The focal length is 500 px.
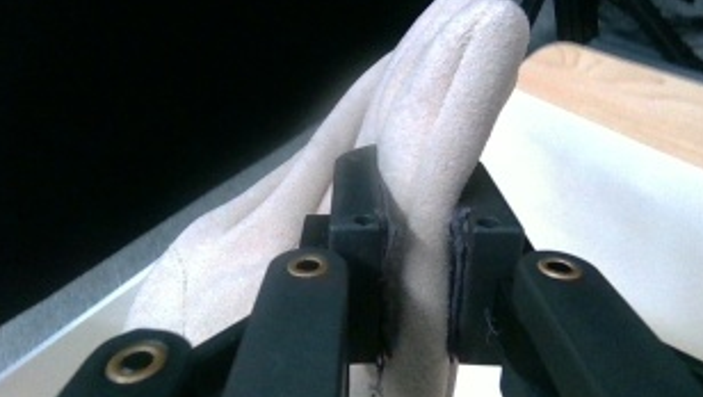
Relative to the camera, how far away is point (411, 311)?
8.4cm

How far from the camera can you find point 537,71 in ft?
1.471

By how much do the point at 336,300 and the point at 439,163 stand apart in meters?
0.032

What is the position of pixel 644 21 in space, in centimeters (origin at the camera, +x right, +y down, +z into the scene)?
(72.5, -43.7, 118.9)

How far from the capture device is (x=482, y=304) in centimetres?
8.0

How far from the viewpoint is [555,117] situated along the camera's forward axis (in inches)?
8.17

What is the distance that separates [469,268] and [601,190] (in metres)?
0.160

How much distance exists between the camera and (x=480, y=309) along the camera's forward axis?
0.080 m

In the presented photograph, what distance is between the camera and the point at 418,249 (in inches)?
3.33

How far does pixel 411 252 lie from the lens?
0.085 m

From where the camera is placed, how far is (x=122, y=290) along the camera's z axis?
9.42 inches

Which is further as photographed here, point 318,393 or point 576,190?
point 576,190

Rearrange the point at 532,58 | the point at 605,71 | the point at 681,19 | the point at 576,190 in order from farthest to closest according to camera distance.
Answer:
the point at 681,19
the point at 532,58
the point at 605,71
the point at 576,190

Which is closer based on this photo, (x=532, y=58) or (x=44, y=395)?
(x=44, y=395)

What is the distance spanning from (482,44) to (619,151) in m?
0.131

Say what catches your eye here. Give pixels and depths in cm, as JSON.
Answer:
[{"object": "table", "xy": [695, 110], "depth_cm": 36.0}, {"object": "garment", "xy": [455, 67], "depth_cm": 8.7}]

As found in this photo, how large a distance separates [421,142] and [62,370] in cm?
23.0

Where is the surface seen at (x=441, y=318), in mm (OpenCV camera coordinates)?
(15, 20, 84)
